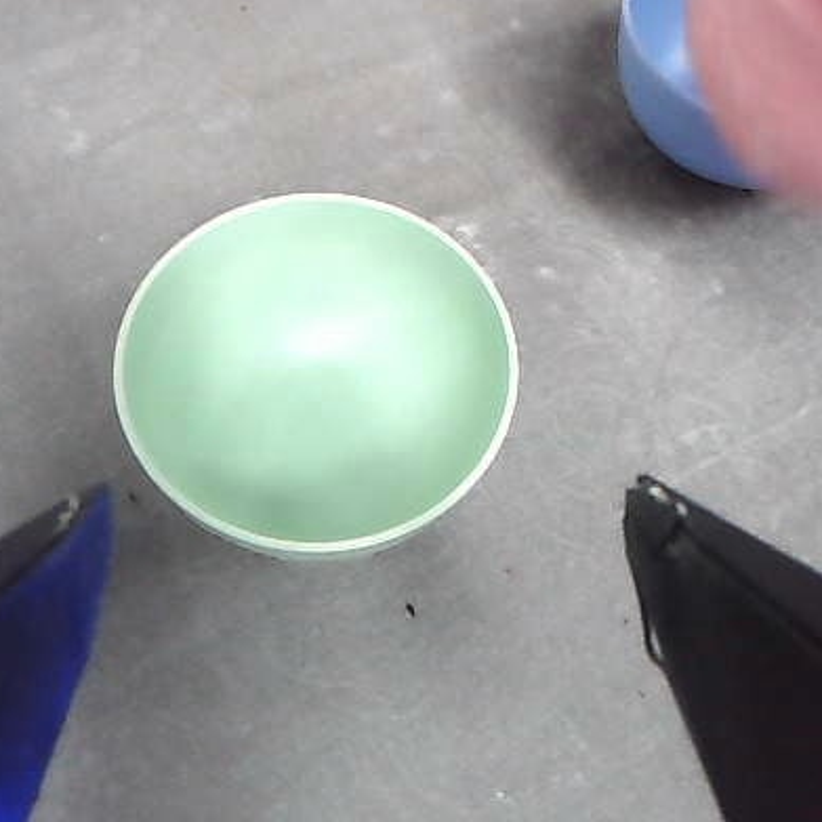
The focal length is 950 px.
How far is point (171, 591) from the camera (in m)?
0.39
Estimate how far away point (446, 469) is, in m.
0.36
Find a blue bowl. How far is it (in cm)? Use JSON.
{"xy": [661, 87], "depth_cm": 44.5}
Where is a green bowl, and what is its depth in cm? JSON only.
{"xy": [316, 364], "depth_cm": 43.1}
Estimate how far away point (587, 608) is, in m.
0.39
